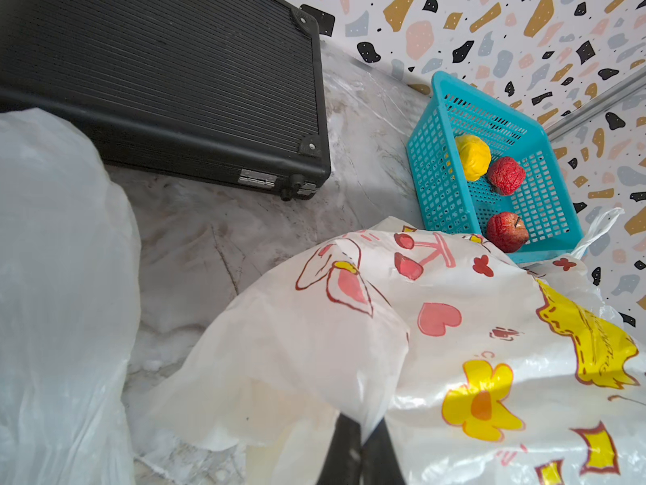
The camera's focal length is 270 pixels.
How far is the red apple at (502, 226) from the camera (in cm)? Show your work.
Actual span ≈ 6.7 cm
Edge pixels: (492, 216), (521, 245)
Apparent span = √((521 − 492)² + (245 − 216)²) = 41 px
Depth = focal length × actual span / apparent span = 270 × 6.7 / 41 = 44.1 cm
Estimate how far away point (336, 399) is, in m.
0.092
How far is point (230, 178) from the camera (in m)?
0.254
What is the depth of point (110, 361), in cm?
14.4
